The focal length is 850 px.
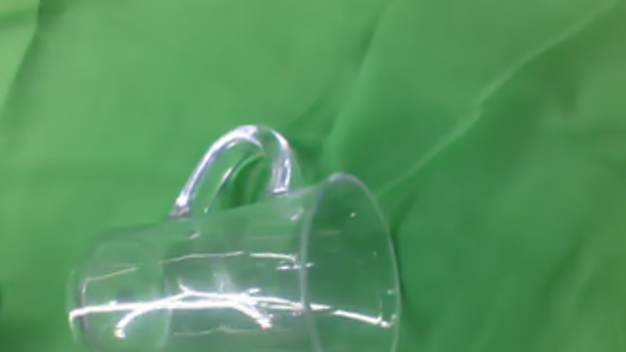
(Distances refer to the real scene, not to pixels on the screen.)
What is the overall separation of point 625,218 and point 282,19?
17.7 cm

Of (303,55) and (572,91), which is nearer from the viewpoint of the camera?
(572,91)

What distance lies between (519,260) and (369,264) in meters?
0.067

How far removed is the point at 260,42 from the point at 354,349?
153 mm

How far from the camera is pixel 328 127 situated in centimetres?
40.1

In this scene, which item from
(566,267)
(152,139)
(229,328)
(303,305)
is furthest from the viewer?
(152,139)

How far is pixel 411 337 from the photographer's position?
38.6cm

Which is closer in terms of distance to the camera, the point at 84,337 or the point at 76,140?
the point at 84,337

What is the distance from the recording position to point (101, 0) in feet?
1.469

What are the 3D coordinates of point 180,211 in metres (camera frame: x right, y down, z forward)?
(-0.065, 0.017, 0.413)

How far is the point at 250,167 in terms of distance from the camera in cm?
41.6

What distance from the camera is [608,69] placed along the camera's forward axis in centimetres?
35.6

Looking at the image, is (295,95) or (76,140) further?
(76,140)

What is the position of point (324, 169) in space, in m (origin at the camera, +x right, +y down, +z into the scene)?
(0.005, -0.003, 0.403)

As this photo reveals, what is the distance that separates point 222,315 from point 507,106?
15.0cm

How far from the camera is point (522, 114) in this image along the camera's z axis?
368 millimetres

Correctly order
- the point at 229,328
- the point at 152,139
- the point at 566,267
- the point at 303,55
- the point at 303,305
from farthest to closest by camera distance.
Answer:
the point at 152,139 → the point at 303,55 → the point at 566,267 → the point at 229,328 → the point at 303,305

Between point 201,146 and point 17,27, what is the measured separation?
0.132 m

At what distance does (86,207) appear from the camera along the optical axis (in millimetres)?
453

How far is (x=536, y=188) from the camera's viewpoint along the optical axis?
36.6 cm

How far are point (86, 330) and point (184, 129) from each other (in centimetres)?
11.4

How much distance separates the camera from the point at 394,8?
1.278 ft

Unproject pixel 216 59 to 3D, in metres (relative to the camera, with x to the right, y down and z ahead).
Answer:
(-0.048, -0.057, 0.423)
